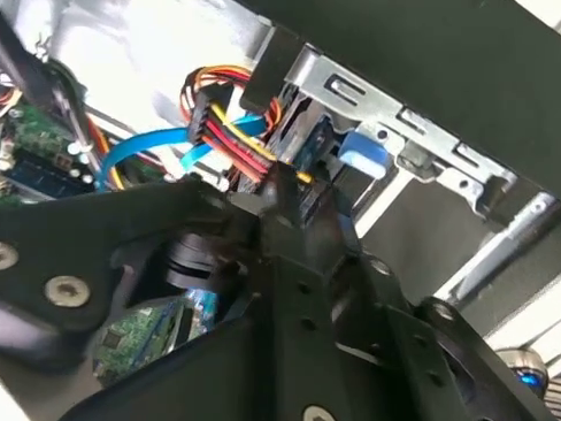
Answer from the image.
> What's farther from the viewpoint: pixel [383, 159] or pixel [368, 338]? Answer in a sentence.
Of pixel [383, 159] and pixel [368, 338], the one with the larger depth is pixel [383, 159].
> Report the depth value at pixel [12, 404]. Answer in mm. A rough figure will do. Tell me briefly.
The depth at pixel [12, 404] is 60 millimeters.
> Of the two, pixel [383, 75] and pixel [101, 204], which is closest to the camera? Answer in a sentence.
Of pixel [383, 75] and pixel [101, 204], nearest the camera position is pixel [101, 204].
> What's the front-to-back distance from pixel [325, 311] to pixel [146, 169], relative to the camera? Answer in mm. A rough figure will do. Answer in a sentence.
From the viewpoint, pixel [146, 169] is farther than pixel [325, 311] by approximately 188 millimeters.
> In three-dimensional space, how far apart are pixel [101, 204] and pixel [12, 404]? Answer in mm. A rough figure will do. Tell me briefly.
The estimated distance from pixel [12, 404] to pixel [101, 204] is 41 millimeters.
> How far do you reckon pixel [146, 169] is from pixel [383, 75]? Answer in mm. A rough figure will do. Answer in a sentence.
In the real scene, pixel [146, 169] and pixel [383, 75] are separated by 184 millimeters, point to point.
